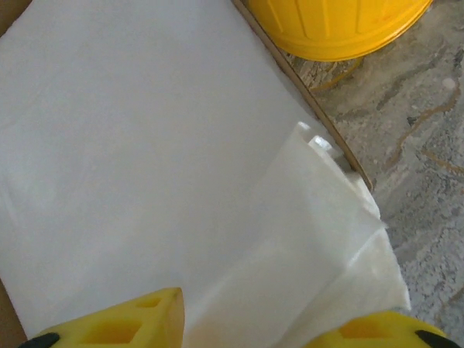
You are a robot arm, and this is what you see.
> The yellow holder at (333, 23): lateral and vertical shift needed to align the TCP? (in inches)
1.4 inches right; 3.1 inches up
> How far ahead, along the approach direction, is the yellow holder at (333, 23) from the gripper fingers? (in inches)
~2.2 inches
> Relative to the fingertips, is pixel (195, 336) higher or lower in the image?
lower
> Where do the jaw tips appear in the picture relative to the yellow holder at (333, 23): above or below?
below
